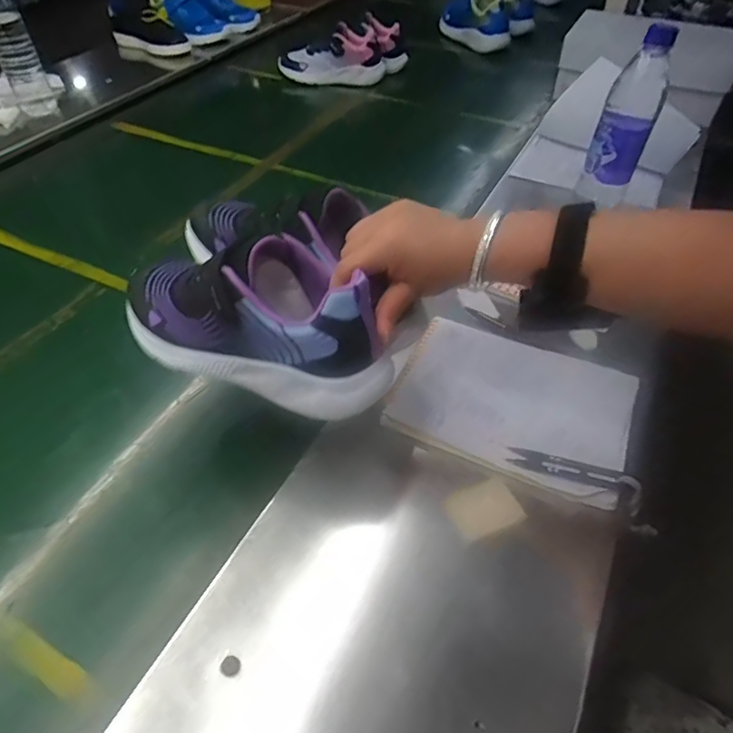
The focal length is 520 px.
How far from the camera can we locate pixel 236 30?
46.74 inches

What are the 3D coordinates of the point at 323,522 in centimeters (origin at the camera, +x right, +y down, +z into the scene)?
(-3.5, 12.6, 41.9)

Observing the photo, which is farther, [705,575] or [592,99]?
[592,99]

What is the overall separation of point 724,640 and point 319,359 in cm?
52.6

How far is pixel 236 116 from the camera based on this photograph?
1499 mm

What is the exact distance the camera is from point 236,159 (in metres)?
0.87

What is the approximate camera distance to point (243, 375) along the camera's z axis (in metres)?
0.39

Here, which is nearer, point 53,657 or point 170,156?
point 53,657

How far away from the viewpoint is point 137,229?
1.01 metres

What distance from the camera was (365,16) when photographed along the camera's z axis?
1053 millimetres

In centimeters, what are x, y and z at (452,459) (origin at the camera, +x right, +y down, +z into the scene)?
(7.6, 8.2, 45.7)

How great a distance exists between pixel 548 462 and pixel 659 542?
201 mm

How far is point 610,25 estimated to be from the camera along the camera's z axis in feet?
2.53

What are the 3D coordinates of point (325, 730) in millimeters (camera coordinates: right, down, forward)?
(-26, 230, 325)

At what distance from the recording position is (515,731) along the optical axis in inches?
12.85

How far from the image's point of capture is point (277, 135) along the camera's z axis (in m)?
1.53

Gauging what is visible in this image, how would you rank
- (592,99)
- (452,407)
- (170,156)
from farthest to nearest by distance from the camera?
(170,156), (592,99), (452,407)

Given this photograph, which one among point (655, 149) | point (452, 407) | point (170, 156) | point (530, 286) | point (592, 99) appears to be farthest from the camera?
point (170, 156)

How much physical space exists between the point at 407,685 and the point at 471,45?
50.86 inches

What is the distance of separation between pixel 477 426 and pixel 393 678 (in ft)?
0.70

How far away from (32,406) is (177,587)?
36.5 cm

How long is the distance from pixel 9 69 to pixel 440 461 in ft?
3.18
